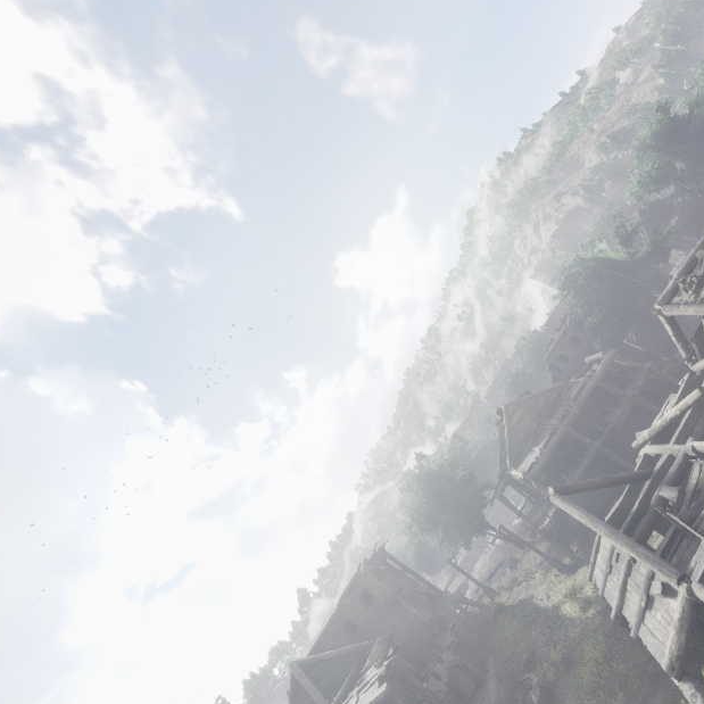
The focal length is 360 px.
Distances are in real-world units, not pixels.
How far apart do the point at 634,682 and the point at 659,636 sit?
5298mm

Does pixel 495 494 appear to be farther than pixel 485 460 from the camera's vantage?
No

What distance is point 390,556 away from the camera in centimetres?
3227

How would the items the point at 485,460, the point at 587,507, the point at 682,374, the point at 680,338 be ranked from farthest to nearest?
1. the point at 485,460
2. the point at 682,374
3. the point at 587,507
4. the point at 680,338

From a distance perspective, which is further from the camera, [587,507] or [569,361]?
[569,361]

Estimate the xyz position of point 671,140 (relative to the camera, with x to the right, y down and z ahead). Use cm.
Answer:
(3102, -2046, 3532)

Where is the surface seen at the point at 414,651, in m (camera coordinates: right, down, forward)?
(4.20, 19.91, 24.23)

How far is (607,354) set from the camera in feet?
89.0

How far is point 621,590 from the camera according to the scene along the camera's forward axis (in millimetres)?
13629

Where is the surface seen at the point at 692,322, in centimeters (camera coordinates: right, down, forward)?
(3066, -263, 3284)

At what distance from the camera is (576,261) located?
33.7 metres

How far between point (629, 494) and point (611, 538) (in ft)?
23.4

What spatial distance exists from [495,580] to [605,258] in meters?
31.1

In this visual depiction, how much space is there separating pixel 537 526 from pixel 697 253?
20.1 metres

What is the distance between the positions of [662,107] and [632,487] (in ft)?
123

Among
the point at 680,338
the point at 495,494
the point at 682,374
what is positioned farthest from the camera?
the point at 495,494

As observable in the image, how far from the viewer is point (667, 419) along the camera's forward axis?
1686 cm

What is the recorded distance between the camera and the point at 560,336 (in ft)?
119

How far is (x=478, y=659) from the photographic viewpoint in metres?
21.5

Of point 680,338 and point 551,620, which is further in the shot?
point 551,620

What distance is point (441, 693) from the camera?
16.2 metres

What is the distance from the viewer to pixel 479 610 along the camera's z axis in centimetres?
3380

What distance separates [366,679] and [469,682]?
41.0 feet
